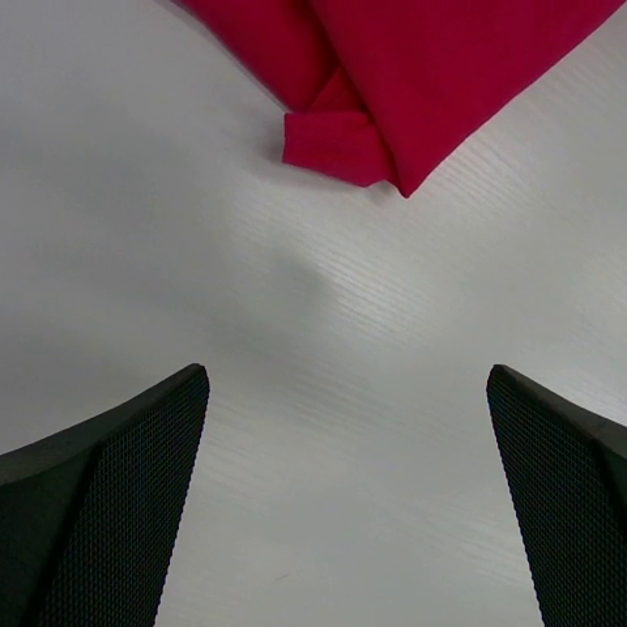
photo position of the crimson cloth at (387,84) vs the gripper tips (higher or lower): higher
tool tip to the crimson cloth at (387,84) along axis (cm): 11.5
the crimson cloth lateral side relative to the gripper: right
